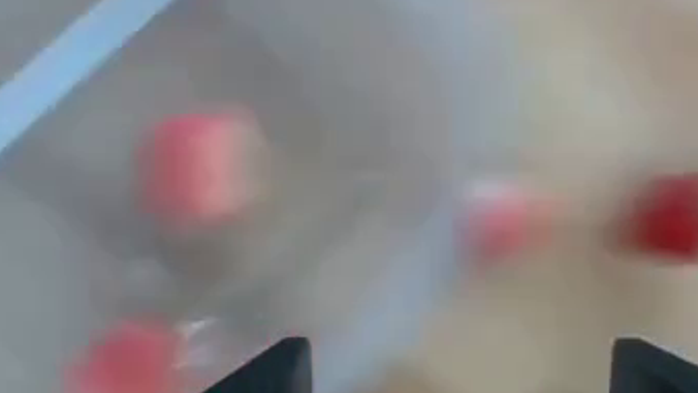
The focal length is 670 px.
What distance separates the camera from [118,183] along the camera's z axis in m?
0.200

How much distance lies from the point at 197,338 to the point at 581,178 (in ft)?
0.445

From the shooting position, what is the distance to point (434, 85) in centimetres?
21.7

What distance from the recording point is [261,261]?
8.28 inches

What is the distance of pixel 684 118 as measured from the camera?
22.7 cm

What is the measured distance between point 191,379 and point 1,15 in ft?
0.377

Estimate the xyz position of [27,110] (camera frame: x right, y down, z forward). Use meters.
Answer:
(-0.088, -0.023, 0.197)

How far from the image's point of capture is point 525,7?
0.723ft

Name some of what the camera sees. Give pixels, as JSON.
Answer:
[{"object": "clear tub", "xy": [7, 172]}]

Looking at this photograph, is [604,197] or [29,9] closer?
[29,9]

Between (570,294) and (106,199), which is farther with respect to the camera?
(570,294)

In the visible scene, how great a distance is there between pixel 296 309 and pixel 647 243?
120mm

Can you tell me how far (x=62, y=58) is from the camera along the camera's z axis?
0.198 meters

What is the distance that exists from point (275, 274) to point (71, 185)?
0.063 metres

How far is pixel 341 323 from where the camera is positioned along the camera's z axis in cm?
21.4

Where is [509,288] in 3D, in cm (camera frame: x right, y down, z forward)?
(5.4, 3.1, 22.1)

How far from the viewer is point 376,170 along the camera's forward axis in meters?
0.215
